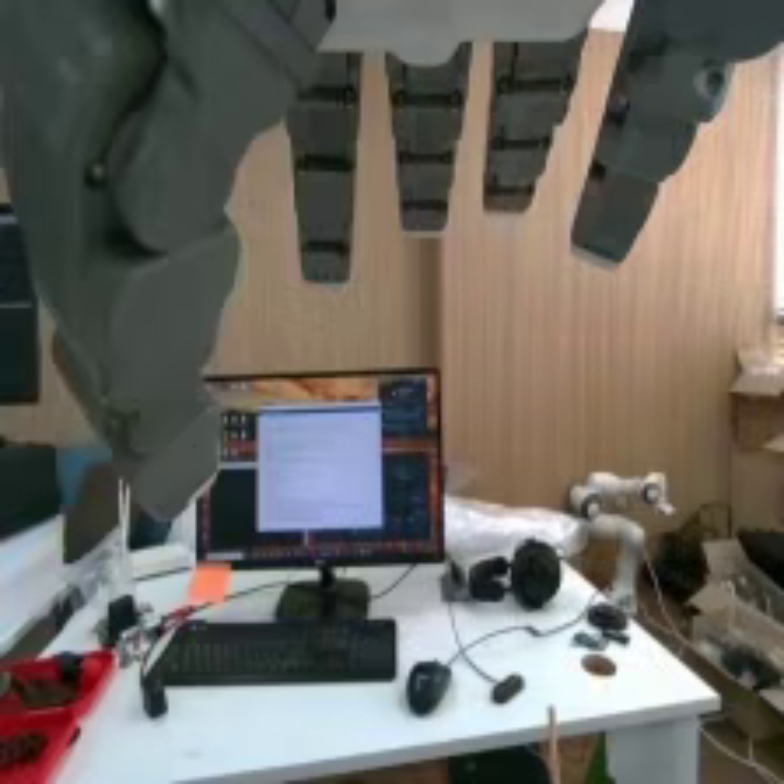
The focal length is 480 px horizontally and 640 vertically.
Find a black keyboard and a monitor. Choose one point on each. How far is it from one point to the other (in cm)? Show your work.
Black keyboard: pixel (285, 652), depth ≈ 87.4 cm
Monitor: pixel (323, 470), depth ≈ 104.2 cm
Difference in the image plane ≈ 23.5 cm
Depth difference = 104.2 - 87.4 = 16.8 cm
Straight-line distance = sqrt(difference in the image plane^2 + depth difference^2) = sqrt(23.5^2 + 16.8^2) = 28.9 cm
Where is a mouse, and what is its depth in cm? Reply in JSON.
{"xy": [428, 680], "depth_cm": 76.0}
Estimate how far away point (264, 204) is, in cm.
260.8
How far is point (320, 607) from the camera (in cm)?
102.2
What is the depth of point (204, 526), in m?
1.029
